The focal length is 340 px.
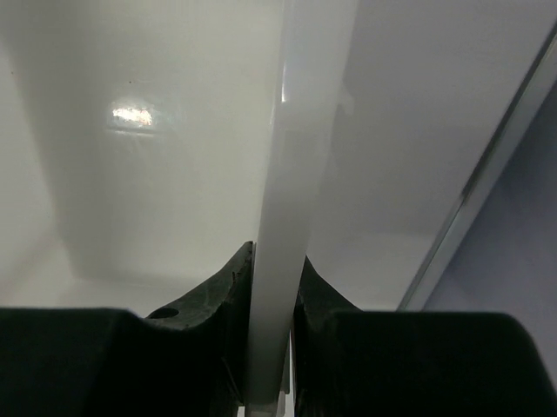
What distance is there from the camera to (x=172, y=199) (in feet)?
0.55

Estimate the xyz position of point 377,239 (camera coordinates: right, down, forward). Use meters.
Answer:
(0.048, 0.017, 0.178)

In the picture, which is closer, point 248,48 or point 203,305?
point 203,305

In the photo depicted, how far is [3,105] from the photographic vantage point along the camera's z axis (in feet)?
0.46

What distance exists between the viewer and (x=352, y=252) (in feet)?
0.60

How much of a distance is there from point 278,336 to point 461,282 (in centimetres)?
14.6

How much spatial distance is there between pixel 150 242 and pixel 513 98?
18.3 cm

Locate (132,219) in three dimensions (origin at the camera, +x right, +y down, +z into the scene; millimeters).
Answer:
(-78, 6, 173)

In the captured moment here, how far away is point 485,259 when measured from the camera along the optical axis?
0.593ft

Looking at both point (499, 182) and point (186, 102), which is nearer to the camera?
point (186, 102)

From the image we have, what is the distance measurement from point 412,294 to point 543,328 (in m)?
0.07

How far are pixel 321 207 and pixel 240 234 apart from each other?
4.2cm

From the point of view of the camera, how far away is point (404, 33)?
0.12 m

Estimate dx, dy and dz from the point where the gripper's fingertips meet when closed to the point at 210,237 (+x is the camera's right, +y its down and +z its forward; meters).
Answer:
(-0.034, -0.003, 0.028)

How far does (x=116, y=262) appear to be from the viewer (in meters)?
0.19

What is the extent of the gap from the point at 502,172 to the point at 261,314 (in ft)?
0.47

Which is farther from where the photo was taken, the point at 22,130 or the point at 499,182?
the point at 499,182

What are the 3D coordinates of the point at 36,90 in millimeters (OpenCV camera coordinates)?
(-101, -47, 136)

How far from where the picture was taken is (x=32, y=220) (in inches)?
6.77

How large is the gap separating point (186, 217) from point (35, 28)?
0.10m

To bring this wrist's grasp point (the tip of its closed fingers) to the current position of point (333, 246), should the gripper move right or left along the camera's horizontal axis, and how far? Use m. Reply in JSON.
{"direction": "right", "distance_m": 0.031}

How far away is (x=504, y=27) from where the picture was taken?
121mm

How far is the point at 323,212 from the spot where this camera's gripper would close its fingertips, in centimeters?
3.5

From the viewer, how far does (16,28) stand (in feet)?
0.40

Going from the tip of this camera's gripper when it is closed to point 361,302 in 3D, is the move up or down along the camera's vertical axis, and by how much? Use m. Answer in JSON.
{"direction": "down", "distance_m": 0.039}

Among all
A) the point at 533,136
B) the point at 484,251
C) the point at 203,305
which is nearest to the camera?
the point at 203,305

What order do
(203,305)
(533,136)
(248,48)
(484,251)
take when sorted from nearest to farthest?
(203,305), (248,48), (533,136), (484,251)
